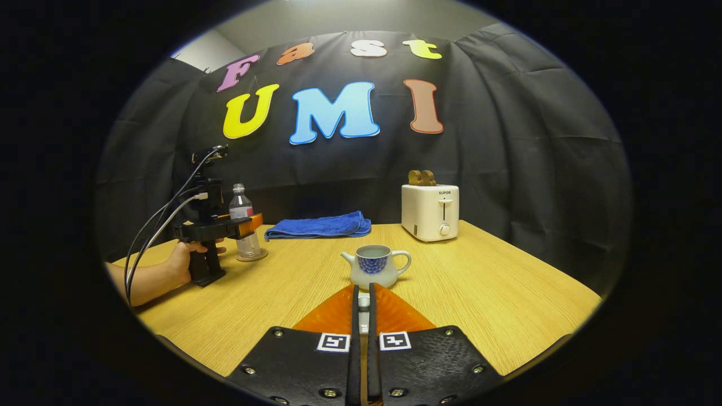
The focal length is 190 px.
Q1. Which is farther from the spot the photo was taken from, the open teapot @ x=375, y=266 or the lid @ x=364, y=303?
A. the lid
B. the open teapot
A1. B

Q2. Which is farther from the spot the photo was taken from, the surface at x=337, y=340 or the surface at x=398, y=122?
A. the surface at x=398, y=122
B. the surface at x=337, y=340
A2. A

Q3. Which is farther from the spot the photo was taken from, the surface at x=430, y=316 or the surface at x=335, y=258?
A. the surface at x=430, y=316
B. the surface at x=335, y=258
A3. B

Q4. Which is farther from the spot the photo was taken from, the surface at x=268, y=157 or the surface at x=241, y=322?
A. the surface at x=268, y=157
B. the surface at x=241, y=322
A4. A

